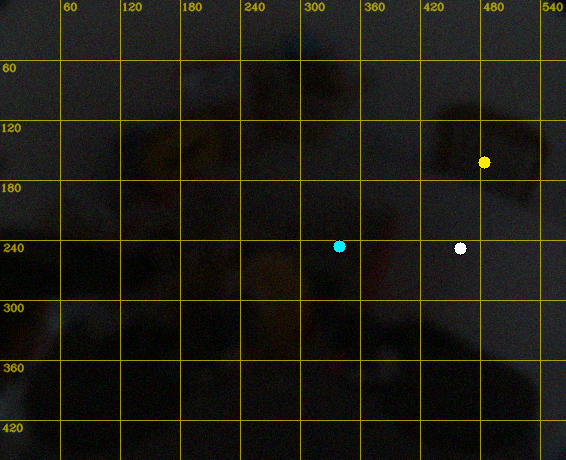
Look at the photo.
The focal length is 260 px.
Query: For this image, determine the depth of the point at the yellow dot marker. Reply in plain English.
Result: Roughly 78.0 cm from the viewpoint.
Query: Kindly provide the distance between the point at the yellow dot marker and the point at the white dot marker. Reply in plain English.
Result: 76.6 cm or so.
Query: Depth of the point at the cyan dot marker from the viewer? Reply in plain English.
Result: About 31.6 cm from the camera.
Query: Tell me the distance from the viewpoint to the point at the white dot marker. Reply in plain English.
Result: 32.4 cm, roughly.
